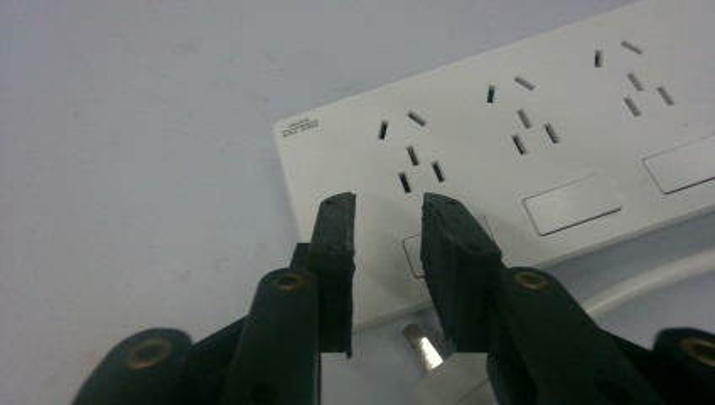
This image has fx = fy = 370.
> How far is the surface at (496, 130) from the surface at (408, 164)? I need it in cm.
3.5 cm.
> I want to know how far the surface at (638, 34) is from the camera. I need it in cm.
14.3 cm.
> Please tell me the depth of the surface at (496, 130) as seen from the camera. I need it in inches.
5.4 in.
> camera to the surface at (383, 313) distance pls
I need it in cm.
12.0 cm.
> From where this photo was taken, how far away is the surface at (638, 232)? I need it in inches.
4.7 in.
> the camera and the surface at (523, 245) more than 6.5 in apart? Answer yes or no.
No.
